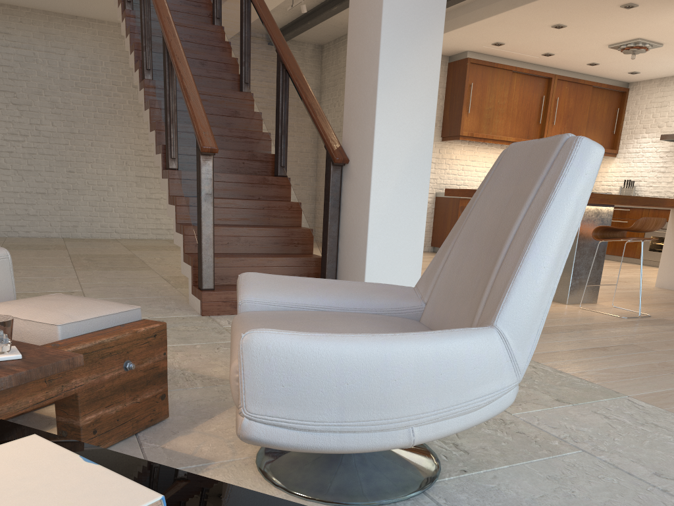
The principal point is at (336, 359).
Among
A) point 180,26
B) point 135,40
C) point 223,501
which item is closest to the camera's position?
point 223,501

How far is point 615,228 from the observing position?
451 cm

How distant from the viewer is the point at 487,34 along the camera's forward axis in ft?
23.5

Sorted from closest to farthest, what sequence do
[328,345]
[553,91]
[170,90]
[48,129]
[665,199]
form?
[328,345]
[170,90]
[665,199]
[48,129]
[553,91]

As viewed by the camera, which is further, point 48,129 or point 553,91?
point 553,91

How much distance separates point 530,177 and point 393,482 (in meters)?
0.93

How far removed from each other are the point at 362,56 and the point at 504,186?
2.37 metres

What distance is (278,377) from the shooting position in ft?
3.93

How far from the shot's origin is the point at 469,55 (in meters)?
8.01

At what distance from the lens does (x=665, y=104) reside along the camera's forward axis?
892cm

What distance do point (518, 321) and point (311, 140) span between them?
3.26 metres

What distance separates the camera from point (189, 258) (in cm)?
393

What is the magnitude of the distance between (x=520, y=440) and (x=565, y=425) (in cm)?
28

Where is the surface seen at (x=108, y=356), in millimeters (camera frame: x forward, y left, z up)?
(1753, 699, 12)

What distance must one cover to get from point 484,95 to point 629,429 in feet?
24.3

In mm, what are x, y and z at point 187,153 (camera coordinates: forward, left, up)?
(3967, 1035, 1424)

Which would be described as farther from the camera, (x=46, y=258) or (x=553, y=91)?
(x=553, y=91)

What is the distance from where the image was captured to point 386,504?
5.16 ft

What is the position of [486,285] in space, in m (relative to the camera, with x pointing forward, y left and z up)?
(1.57, -0.41, 0.20)

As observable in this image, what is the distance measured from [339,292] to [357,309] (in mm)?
92

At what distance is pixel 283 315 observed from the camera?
1874 mm

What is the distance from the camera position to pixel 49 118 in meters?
7.69
